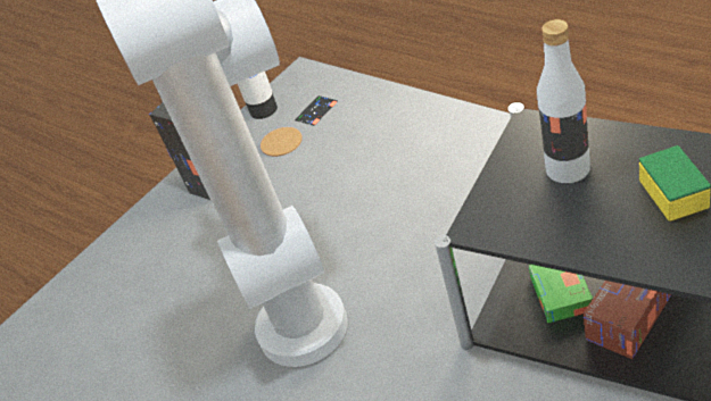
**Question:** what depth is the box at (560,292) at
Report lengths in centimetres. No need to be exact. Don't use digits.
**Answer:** One hundred twenty-eight centimetres.

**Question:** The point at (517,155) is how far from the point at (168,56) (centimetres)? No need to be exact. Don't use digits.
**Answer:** Fifty centimetres.

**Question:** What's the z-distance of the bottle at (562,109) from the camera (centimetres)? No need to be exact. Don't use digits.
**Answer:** One hundred eight centimetres.

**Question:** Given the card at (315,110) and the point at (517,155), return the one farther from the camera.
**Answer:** The card at (315,110).

